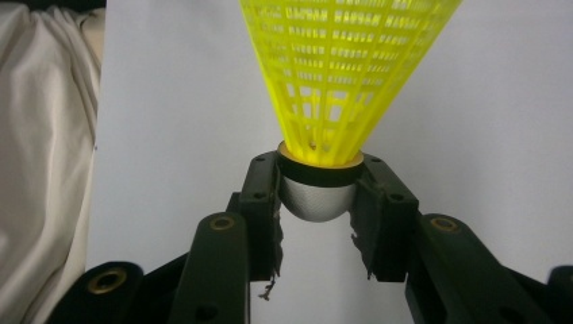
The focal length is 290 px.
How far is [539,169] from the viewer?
0.722 feet

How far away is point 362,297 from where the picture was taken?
21.5cm

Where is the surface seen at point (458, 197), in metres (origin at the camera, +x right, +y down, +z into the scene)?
(0.130, 0.027, 0.220)

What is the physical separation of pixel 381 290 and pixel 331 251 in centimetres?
4.6

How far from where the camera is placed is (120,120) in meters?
0.243

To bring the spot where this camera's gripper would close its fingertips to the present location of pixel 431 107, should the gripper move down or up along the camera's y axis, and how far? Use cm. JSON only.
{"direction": "up", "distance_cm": 4.9}

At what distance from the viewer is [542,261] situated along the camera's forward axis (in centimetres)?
21.2

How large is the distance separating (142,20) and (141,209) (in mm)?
162

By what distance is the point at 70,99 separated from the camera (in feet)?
0.899

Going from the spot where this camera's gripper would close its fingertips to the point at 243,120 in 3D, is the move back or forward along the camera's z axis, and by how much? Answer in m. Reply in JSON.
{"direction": "forward", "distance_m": 0.124}

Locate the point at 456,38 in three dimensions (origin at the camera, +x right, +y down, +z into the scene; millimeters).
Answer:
(137, -99, 235)

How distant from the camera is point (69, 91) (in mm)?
275

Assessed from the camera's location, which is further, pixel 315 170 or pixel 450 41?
pixel 450 41

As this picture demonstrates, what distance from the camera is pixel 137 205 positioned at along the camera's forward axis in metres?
0.233

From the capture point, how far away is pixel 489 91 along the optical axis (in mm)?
229

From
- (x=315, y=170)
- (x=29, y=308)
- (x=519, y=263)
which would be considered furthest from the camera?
(x=29, y=308)

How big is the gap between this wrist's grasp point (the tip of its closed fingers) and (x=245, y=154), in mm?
128

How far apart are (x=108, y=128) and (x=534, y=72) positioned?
34.5cm

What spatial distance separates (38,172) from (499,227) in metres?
0.382

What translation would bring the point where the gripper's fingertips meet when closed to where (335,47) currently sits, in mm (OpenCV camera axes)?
(0, -27, -61)

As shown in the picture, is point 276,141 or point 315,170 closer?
point 315,170

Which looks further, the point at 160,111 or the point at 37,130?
the point at 37,130

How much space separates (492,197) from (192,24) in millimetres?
277

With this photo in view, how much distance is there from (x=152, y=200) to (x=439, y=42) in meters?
0.263

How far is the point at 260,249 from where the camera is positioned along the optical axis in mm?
68

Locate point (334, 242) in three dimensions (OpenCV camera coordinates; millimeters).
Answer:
(36, 61, 221)

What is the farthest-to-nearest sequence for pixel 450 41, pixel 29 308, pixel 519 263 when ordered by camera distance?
pixel 29 308, pixel 450 41, pixel 519 263
